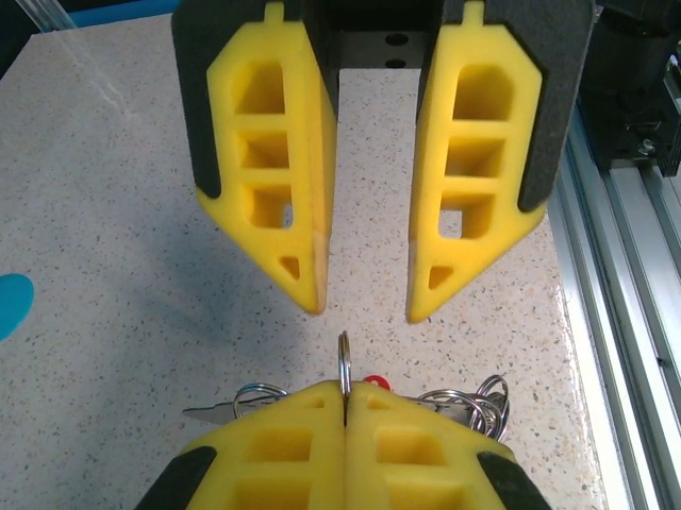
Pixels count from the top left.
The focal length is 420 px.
[request] Assuming the lens faces north, is the key blade at (x=208, y=412) east or west of the metal rail at (x=628, y=319)?
Options: east | west
[reply] west
[request] In top-left-origin pixel coordinates, is the y of the metal rail at (x=628, y=319) minus the y of the key blade at (x=208, y=412) positive or negative?
Options: negative | positive
[reply] negative
[request] Copying the photo's arrangement of the metal rail at (x=628, y=319) and the key blade at (x=208, y=412) onto a shelf, which side would the metal rail at (x=628, y=319) occupy, right or left?
Options: right | left
[reply] right
